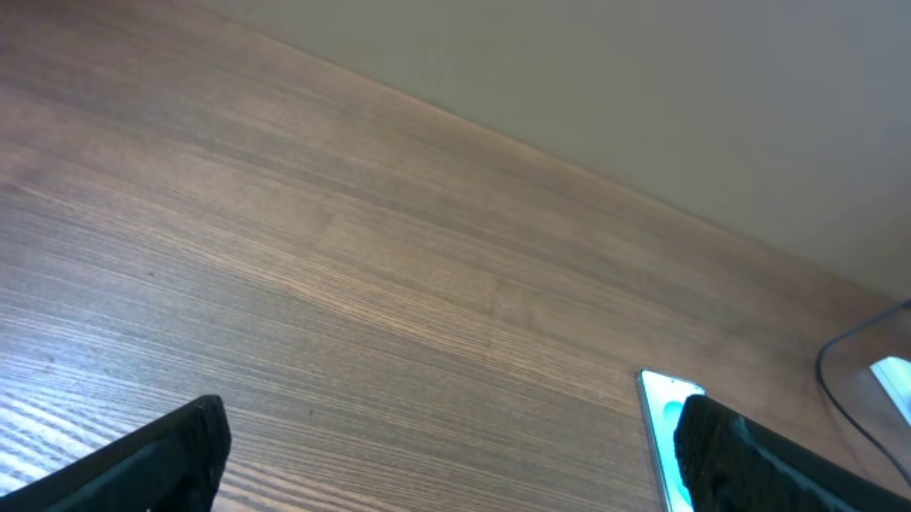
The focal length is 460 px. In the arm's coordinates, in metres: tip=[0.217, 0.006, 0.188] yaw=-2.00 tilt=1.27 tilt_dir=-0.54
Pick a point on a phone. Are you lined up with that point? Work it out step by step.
Phone: pixel (665, 390)
Where the gripper would land if lowered straight down: below the image
Gap right in the image ≈ 0.269 m
Gap up in the image ≈ 0.164 m
Image right, in the arm's axes = (cos(yaw), sin(yaw)) = (cos(-2.00), sin(-2.00)) = (-0.416, -0.909)
Image up, in the arm's axes = (-sin(yaw), cos(yaw)) = (0.909, -0.416)
Move = gap right × image right + gap up × image up = 0.269 × (-0.416, -0.909) + 0.164 × (0.909, -0.416) = (0.037, -0.313) m
Target = tip + move = (0.217, 0.006) + (0.037, -0.313) = (0.254, -0.307) m
Distance to move = √(0.037² + (-0.313)²) = 0.315 m
Lined up (within 0.02 m)? 0.315 ≥ 0.02, so no
